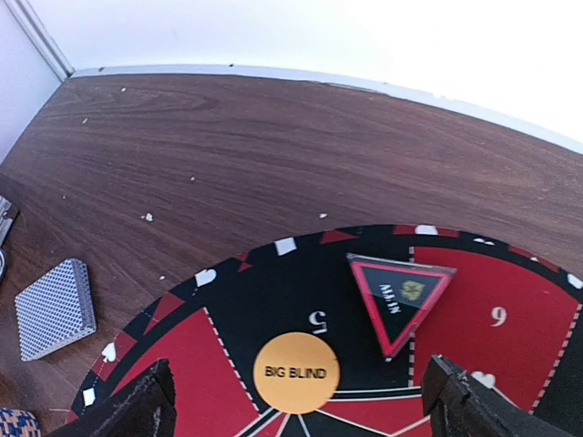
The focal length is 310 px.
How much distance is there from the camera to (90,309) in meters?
0.19

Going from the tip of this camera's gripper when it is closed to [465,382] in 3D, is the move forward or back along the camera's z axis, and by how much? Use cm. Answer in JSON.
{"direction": "back", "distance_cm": 2.3}

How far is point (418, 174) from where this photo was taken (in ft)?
0.71

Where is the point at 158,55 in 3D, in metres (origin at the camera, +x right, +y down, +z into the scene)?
(-0.186, -0.217, 0.350)

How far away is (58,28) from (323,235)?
536 millimetres

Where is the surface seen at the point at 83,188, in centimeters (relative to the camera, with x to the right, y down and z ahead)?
(-21.4, -2.8, 26.0)

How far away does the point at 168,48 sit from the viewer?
0.34 metres

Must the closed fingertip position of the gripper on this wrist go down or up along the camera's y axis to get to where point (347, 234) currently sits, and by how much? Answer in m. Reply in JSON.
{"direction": "up", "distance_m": 0.043}

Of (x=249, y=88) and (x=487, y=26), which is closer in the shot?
(x=487, y=26)

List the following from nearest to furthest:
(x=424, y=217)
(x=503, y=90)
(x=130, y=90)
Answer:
(x=424, y=217)
(x=503, y=90)
(x=130, y=90)

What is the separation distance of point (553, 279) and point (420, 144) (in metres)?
0.15

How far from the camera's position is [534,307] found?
15.7 cm

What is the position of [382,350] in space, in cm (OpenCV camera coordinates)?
(5.0, 7.8, 16.4)

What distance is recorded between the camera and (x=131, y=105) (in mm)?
309

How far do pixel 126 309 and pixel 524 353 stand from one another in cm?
27.5

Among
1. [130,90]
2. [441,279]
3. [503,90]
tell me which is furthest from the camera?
[130,90]

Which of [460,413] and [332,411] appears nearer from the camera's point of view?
[460,413]

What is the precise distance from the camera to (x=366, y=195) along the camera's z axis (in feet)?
0.71

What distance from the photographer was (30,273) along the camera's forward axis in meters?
0.22

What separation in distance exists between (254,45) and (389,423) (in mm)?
353

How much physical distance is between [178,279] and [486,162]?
0.829ft

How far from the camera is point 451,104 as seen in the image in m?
0.25

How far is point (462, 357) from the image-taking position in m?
0.15

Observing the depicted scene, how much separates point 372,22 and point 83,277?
0.32 meters

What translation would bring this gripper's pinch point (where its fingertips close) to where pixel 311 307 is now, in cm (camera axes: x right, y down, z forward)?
(0.7, 0.1, 9.0)

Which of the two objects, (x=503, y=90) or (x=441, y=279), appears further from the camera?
(x=503, y=90)

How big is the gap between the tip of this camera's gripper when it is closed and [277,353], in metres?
0.08
